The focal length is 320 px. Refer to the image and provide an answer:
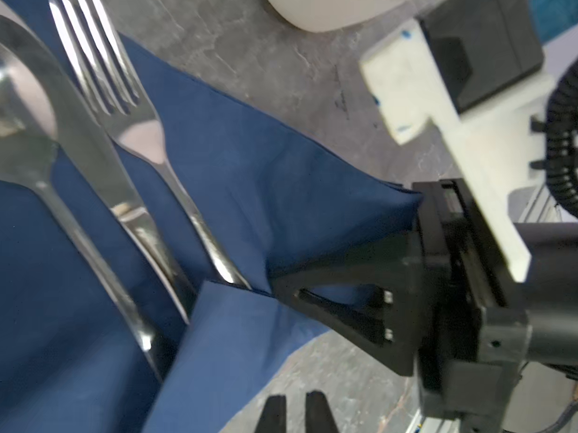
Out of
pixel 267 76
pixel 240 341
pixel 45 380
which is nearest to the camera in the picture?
pixel 45 380

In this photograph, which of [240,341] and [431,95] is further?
[240,341]

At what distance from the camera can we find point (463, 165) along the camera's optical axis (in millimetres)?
105

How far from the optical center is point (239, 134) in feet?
0.56

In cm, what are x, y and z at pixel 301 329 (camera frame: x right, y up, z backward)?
(0.8, -6.3, -18.6)

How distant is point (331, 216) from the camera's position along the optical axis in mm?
155

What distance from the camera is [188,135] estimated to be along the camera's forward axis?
15.5 centimetres

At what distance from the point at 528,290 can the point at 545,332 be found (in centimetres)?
1.5

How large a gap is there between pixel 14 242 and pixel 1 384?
1.83 inches

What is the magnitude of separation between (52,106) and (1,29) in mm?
27

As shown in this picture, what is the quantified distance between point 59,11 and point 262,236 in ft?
0.40

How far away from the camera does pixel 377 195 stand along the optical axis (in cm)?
14.5

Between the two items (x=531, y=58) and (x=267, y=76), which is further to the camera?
(x=267, y=76)

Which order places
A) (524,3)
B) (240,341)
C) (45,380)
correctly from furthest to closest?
(240,341) → (45,380) → (524,3)

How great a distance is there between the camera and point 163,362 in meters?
0.14

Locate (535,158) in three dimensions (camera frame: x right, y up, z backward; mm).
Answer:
(87, 19, -113)

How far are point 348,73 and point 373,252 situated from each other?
14.4 centimetres

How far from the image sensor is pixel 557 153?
0.11 metres

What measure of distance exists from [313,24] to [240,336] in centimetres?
17.0

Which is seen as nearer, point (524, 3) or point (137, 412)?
point (524, 3)

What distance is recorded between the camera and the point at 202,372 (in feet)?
0.47

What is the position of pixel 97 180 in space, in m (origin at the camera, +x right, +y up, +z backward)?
(-0.078, 0.014, -0.130)

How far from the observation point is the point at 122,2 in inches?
5.61
